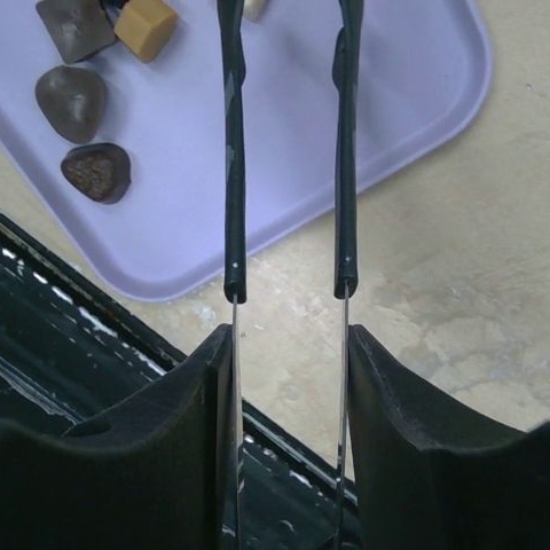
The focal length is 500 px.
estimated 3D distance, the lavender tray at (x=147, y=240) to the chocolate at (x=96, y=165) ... 4.6 cm
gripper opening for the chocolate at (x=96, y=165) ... 3.1 cm
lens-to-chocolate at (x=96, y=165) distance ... 23.8 cm
